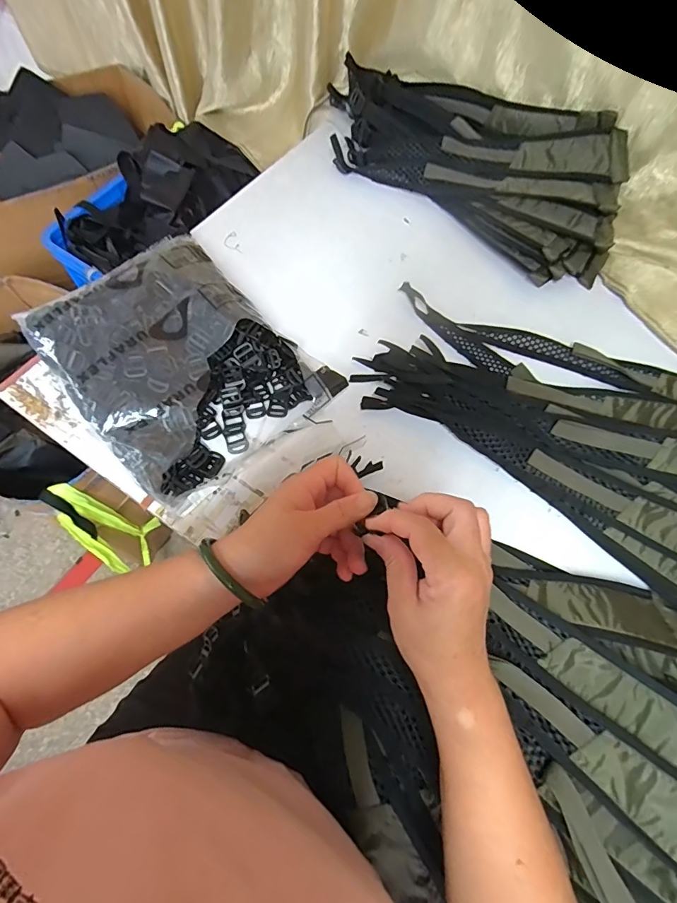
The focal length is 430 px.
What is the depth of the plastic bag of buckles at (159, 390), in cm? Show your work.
Edges: (69, 294), (243, 520)
Real span ~ 36.5 cm
Span in the image = sqrt((243 - 69)**2 + (520 - 294)**2) = 285 px
Distance = focal length * real span / span in the image = 430 * 36.5 / 285 = 55.1 cm
